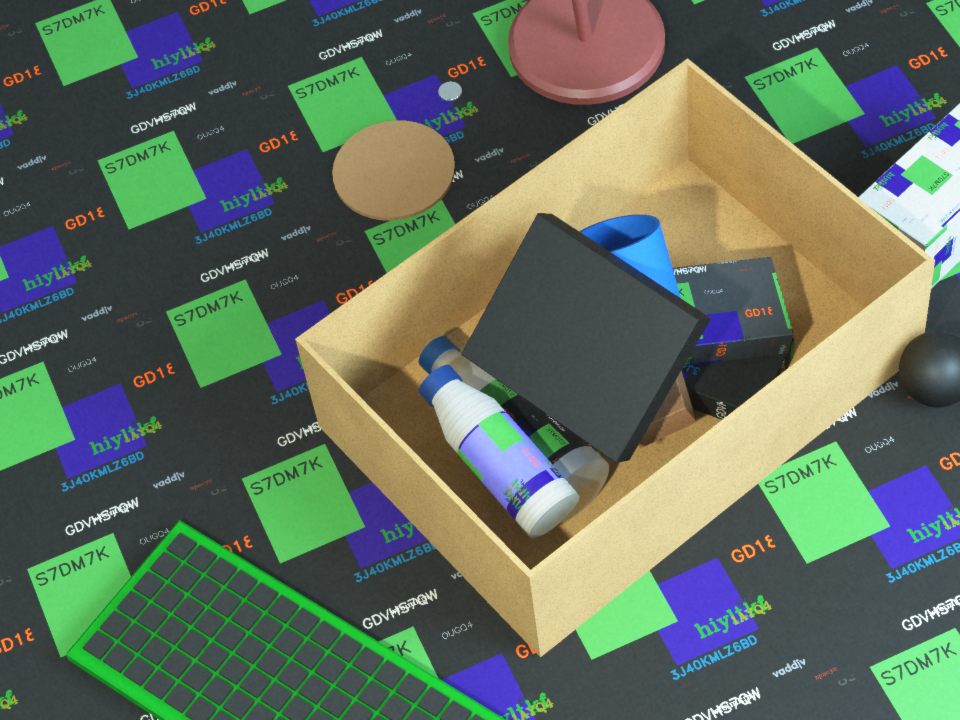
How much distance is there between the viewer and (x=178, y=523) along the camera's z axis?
66.11 inches

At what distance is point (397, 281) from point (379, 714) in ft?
1.03

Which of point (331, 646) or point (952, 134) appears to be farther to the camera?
point (952, 134)

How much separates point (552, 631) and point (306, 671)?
0.575ft

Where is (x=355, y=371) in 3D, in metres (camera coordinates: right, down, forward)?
(-0.093, 0.009, 1.708)

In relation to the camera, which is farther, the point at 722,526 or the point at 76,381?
the point at 76,381

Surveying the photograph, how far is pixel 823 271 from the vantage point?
1.76 meters

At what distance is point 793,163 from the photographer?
1.70 meters

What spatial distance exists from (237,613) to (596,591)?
25.8 cm

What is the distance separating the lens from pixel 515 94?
189.5 cm

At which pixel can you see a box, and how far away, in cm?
[736, 309], 168.4 cm

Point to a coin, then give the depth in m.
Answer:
[450,91], 1.900 m

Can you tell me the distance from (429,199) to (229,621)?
0.40 metres

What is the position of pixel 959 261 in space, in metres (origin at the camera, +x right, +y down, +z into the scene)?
(0.372, -0.076, 1.766)

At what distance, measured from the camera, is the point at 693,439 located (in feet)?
5.56

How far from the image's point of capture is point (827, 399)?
165.8 centimetres

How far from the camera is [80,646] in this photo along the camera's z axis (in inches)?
64.17

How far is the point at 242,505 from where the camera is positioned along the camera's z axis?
169.9cm

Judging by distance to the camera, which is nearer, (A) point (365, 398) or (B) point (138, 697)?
(B) point (138, 697)
